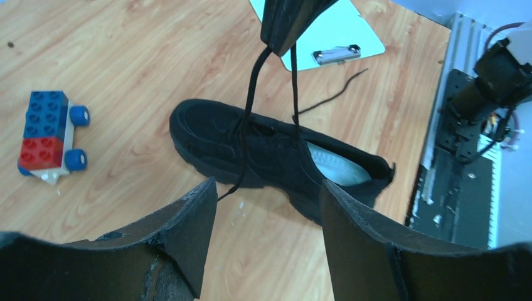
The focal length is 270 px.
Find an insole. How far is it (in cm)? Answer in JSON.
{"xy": [339, 168], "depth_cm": 31.9}
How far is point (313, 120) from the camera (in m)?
0.433
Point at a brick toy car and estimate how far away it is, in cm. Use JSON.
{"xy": [49, 159], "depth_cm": 29.4}
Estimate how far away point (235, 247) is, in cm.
33.1
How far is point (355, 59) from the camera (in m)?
0.510
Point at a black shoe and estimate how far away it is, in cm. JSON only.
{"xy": [206, 120], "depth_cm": 32.3}
